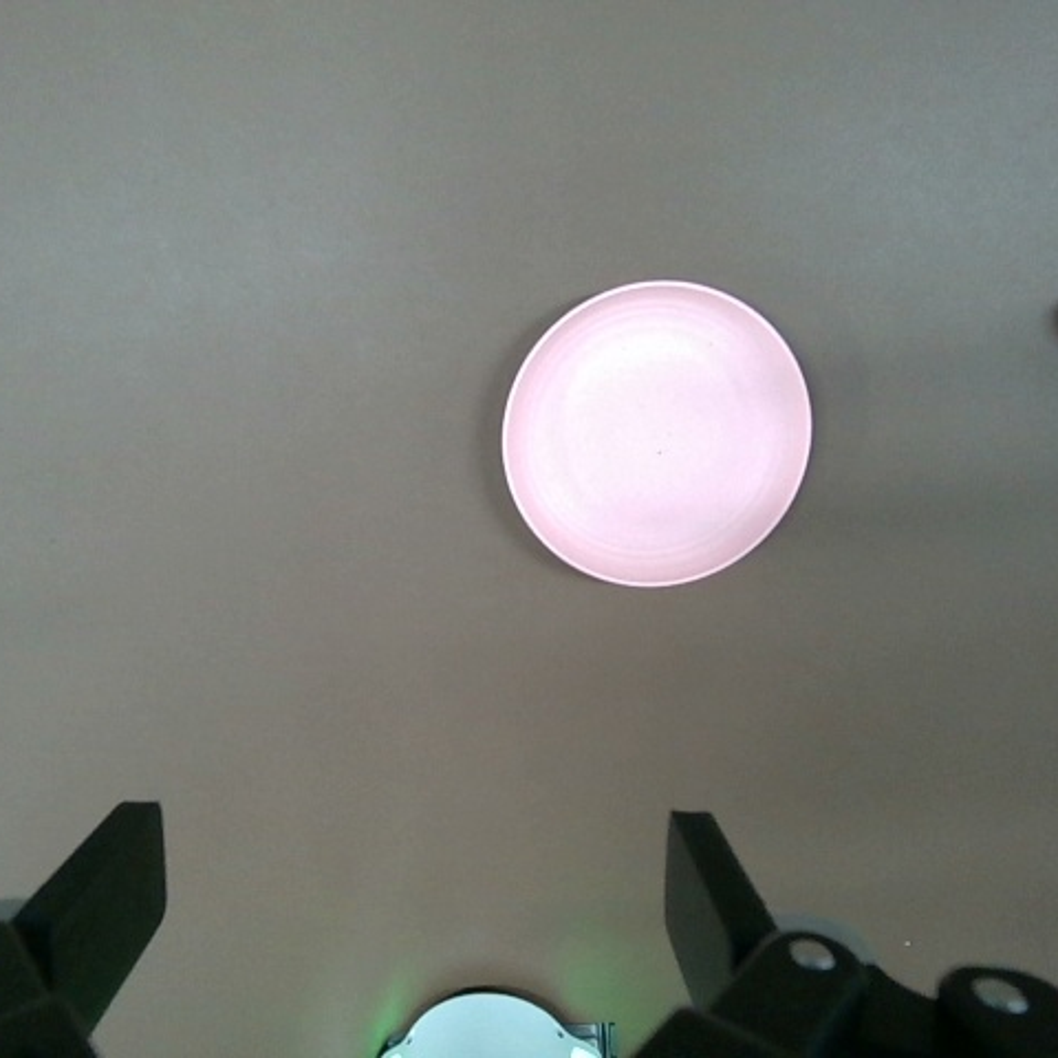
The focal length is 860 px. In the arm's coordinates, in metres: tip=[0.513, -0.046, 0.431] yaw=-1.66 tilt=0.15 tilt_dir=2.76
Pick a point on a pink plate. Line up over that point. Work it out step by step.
Pink plate: at (655, 428)
Where the gripper would land: (481, 486)
Gap right in the picture: about 0.117 m
Gap up in the picture: about 0.039 m
Picture right, in the arm's axes = (cos(yaw), sin(yaw)) = (cos(-1.66), sin(-1.66)) = (-0.089, -0.996)
Picture up, in the arm's axes = (-sin(yaw), cos(yaw)) = (0.996, -0.089)
Move = gap right * picture right + gap up * picture up = 0.117 * (-0.089, -0.996) + 0.039 * (0.996, -0.089) = (0.028, -0.120) m
Target = tip + move = (0.513, -0.046) + (0.028, -0.120) = (0.541, -0.166) m
Length of the move = sqrt(0.028^2 + (-0.120)^2) = 0.123 m
Lined up to begin with (within 0.02 m)? 0.123 >= 0.02, so no
